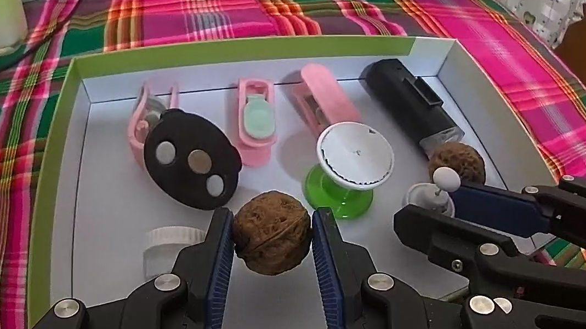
Which direction, left or right, would the white knob seen at (444, 178) need to go to end up on the other side of the walnut seen at (271, 230) as seen by the camera?
Answer:
left
The gripper is over the white knob seen at (444, 178) and must go to the walnut seen at (271, 230). Which way across the image should it move, left or right?
Answer:
left
